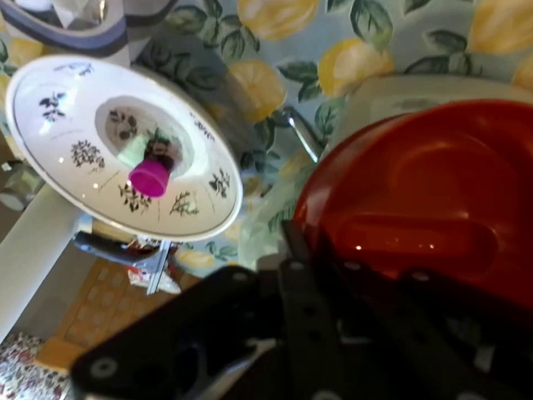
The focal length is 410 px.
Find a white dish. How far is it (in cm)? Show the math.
Pixel: (88, 106)
Endpoints: (14, 74), (236, 216)
Span in pixels = sqrt((236 - 14)**2 + (216 - 74)**2) = 264 px
Real span ~ 32.7 cm
Depth = focal length * real span / span in pixels = 410 * 32.7 / 264 = 50.8 cm
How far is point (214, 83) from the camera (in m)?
0.472
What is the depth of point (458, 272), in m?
0.198
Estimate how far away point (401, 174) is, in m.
0.192
